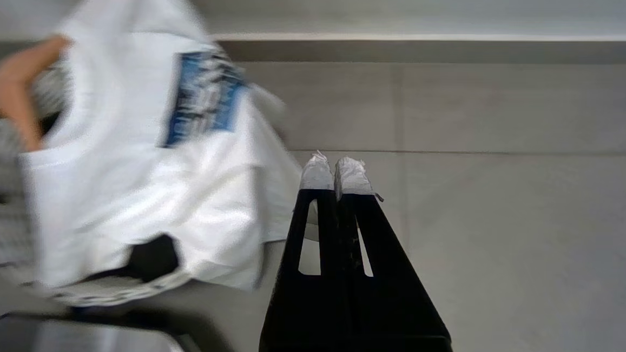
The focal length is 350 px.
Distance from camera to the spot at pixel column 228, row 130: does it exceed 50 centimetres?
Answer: no
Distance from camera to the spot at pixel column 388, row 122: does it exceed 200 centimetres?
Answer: no
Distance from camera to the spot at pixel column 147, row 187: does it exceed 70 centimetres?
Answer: no
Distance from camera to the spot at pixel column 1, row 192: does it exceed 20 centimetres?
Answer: yes
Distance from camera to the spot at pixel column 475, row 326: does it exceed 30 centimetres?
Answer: yes
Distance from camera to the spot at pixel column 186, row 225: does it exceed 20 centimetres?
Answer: yes
